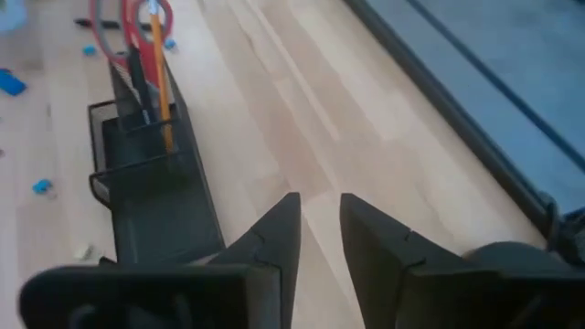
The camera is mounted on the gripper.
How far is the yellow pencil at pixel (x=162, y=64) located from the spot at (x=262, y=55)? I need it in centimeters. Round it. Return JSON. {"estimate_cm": 18}
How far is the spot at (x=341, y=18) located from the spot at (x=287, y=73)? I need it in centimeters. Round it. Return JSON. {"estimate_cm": 16}
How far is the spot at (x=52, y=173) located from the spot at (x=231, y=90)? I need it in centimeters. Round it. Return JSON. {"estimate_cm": 23}
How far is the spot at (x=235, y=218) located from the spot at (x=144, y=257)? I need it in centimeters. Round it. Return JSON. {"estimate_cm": 10}
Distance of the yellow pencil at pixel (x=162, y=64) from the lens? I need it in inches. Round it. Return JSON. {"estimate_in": 12}
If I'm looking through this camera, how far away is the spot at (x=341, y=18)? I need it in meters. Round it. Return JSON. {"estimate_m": 0.50}
